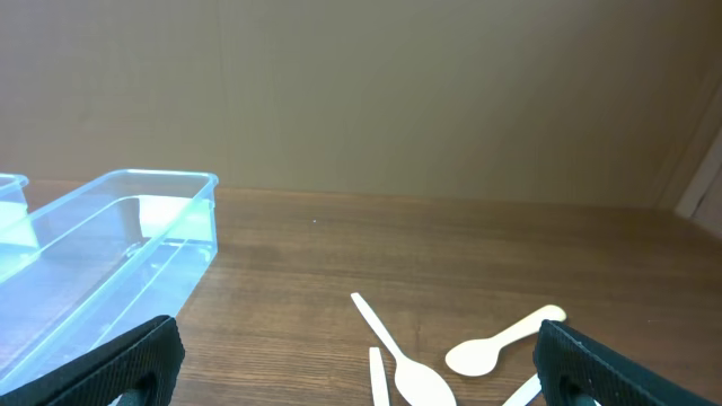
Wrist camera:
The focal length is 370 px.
Counting pixel columns from the left edge, does the white spoon at x=472, y=356 come after the middle column?
(A) no
(B) yes
B

If you push the white spoon at x=472, y=356 sideways from its right side, as seen from the camera, does it move toward the gripper or away from the gripper?
(A) away from the gripper
(B) toward the gripper
B

